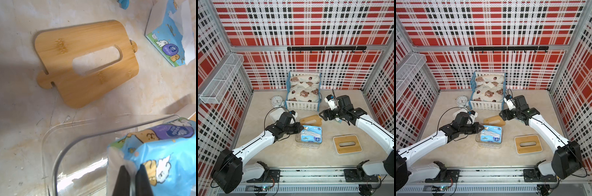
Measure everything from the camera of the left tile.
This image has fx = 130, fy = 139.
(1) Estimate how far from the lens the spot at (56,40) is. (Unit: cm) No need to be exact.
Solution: 21 centimetres
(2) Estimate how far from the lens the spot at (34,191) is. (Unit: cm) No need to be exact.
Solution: 18 centimetres
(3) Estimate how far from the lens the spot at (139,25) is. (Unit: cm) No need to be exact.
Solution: 29 centimetres
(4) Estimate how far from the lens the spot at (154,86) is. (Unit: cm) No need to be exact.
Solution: 30 centimetres
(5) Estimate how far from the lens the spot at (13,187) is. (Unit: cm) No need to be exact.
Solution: 18 centimetres
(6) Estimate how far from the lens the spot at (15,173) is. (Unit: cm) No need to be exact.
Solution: 18 centimetres
